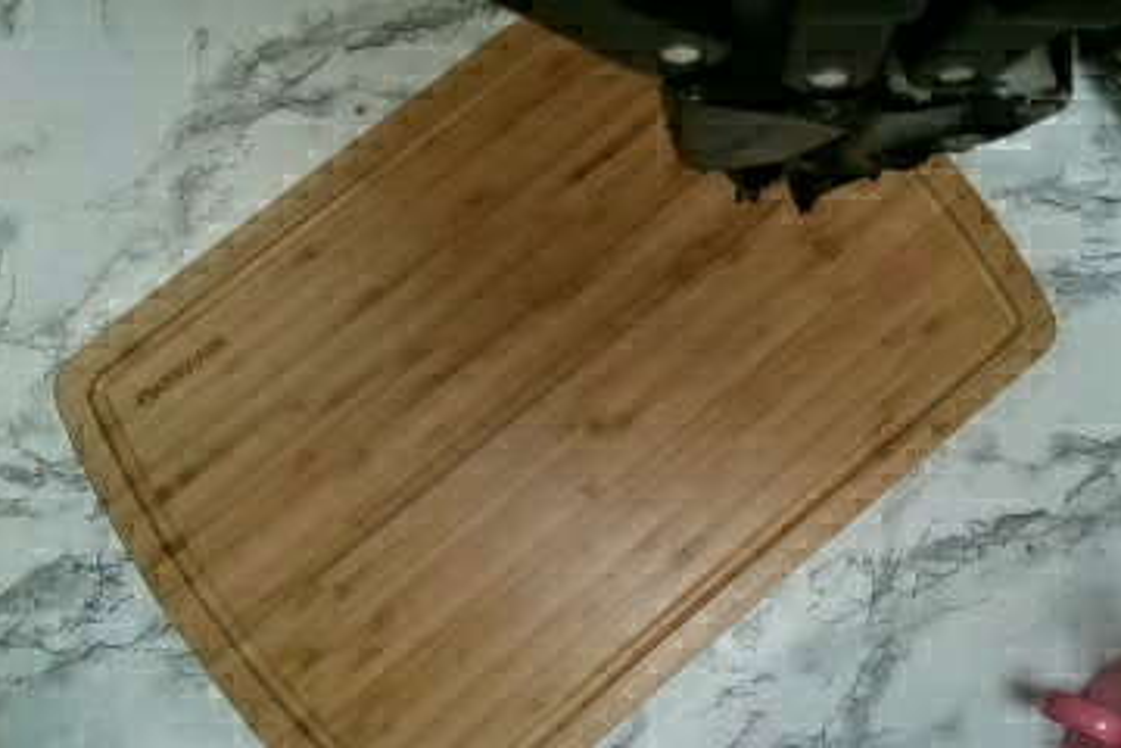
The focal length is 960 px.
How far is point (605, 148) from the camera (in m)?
0.476
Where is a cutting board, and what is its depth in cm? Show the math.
Pixel: (558, 406)
Endpoints: (363, 135), (735, 619)
Size in the image = sqrt((735 - 363)^2 + (619 - 135)^2) = 610 px
True size: about 29.6 cm
Depth = focal length * true size / size in the image = 960 * 29.6 / 610 = 46.6 cm
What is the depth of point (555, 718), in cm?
43.6
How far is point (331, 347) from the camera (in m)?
0.461
